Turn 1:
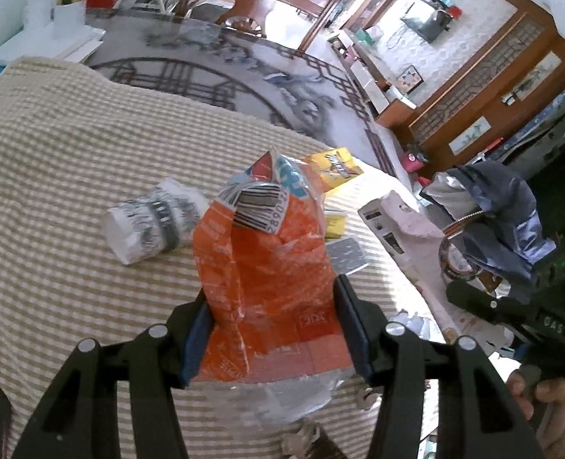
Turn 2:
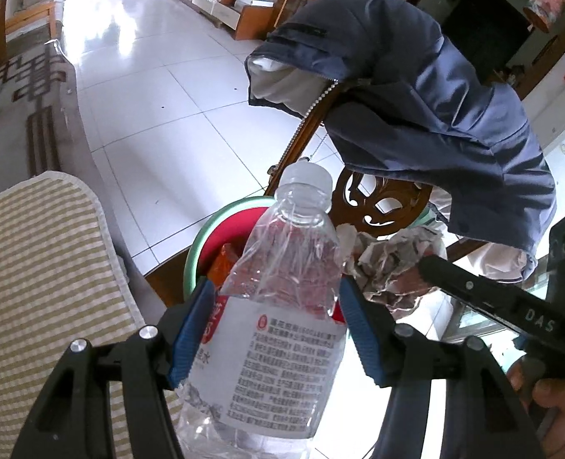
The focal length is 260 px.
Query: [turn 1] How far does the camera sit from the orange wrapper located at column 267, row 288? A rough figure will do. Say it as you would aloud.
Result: nine centimetres
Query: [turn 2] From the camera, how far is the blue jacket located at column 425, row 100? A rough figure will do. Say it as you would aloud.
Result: twenty-six centimetres
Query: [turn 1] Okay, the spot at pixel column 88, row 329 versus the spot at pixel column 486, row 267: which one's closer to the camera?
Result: the spot at pixel column 88, row 329
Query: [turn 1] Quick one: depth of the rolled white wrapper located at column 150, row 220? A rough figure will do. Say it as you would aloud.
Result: eighteen centimetres
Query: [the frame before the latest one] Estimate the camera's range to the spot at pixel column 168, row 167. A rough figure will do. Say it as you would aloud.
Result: twenty-six centimetres
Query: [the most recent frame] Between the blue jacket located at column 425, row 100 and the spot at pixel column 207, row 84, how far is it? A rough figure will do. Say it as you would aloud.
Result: one hundred fifty-seven centimetres
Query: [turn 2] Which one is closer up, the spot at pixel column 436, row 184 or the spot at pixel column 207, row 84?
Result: the spot at pixel column 436, row 184
